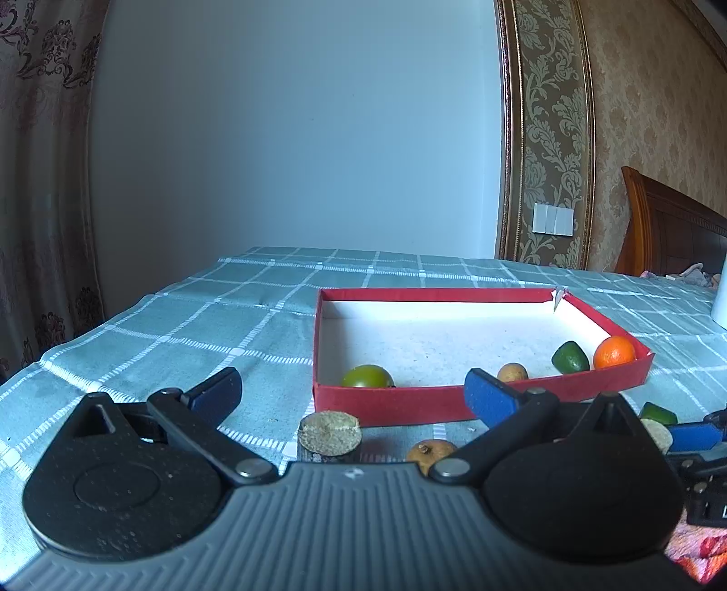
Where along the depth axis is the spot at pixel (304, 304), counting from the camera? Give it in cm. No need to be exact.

41 centimeters

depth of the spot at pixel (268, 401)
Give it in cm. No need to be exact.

23 centimeters

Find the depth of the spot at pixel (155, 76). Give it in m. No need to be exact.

0.71 meters

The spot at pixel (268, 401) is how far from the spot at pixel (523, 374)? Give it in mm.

191 millimeters

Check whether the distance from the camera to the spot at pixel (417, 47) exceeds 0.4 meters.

yes

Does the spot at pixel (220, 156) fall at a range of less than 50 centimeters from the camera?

no

